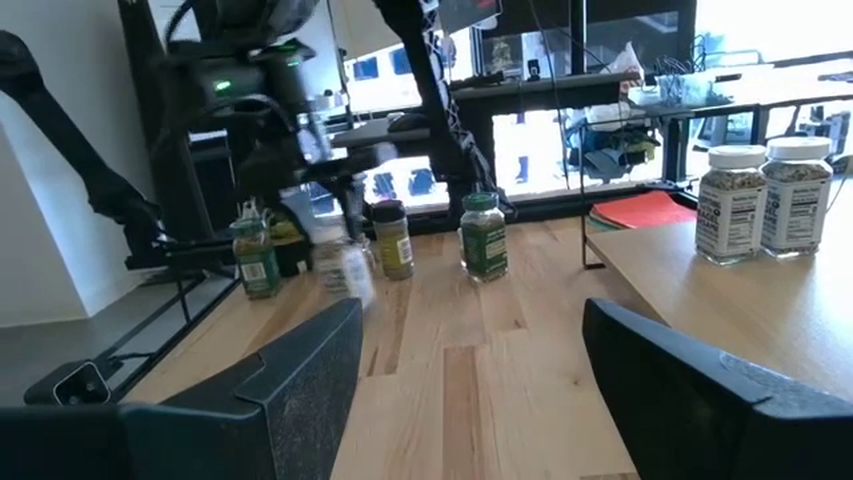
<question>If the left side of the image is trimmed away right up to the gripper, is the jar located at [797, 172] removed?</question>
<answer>no</answer>
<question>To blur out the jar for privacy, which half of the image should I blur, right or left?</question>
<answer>right</answer>
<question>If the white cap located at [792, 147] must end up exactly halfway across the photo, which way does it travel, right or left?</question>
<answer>left</answer>
